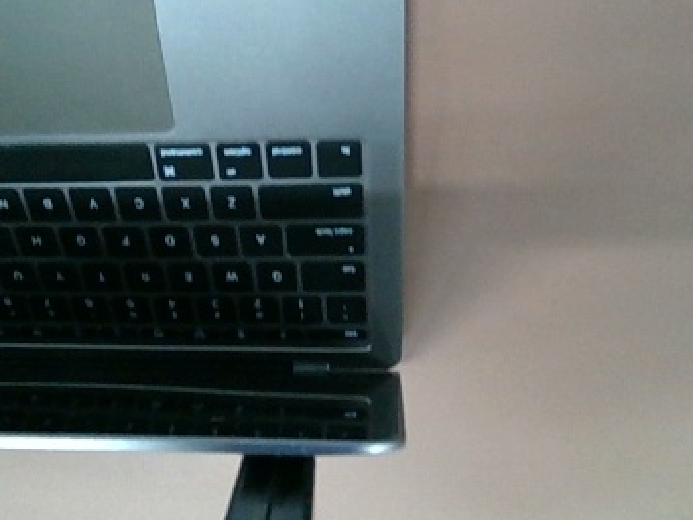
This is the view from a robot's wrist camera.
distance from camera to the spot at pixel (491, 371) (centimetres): 35.7
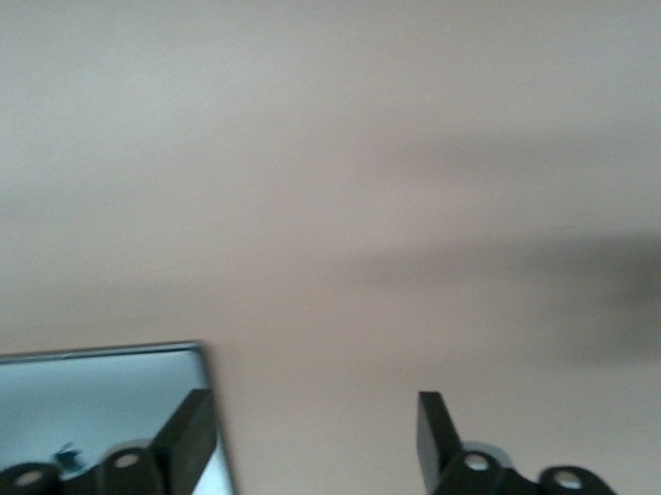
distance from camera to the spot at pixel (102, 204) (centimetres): 41.0
